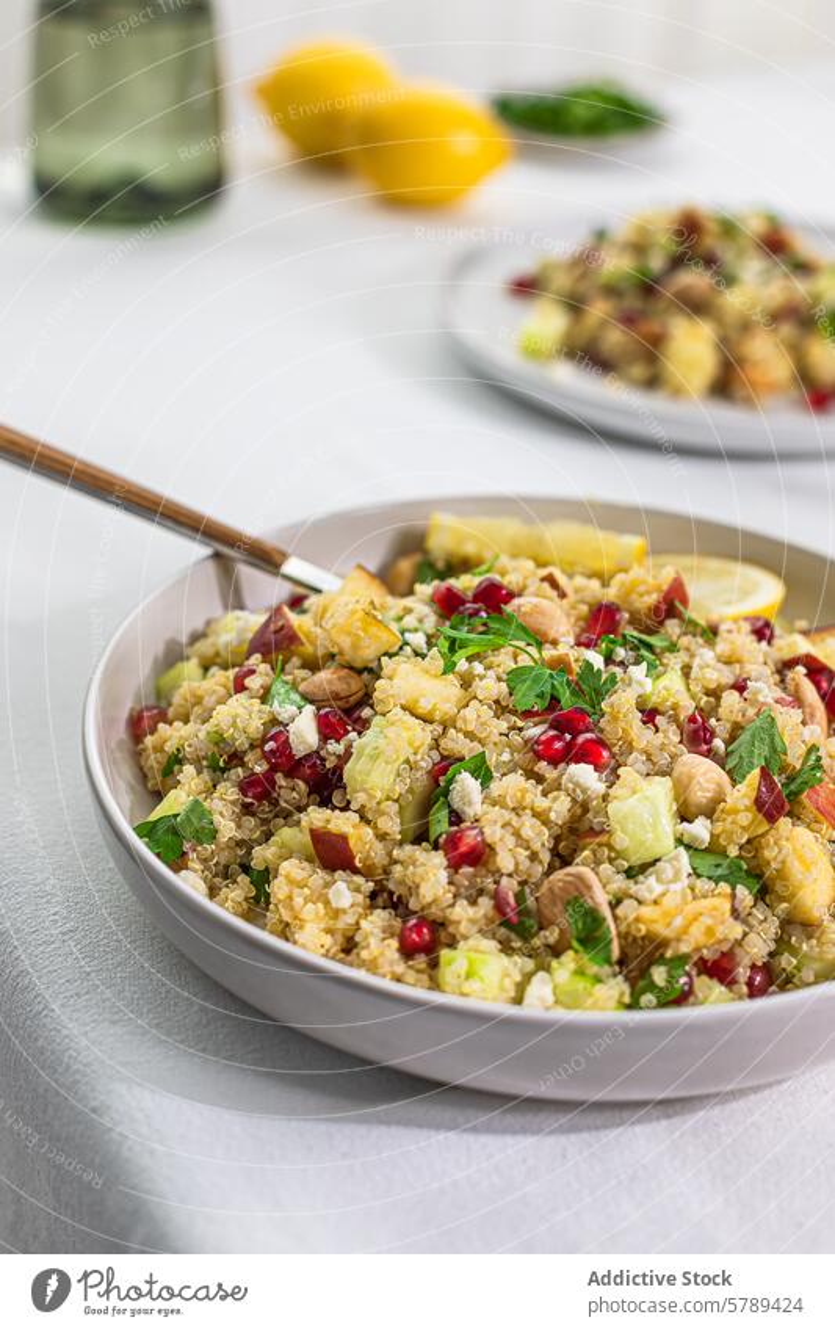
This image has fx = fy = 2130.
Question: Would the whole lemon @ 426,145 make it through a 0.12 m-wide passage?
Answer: Yep.

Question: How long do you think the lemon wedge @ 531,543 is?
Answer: 0.068 m.

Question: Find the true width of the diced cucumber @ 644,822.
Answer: 0.017 m.

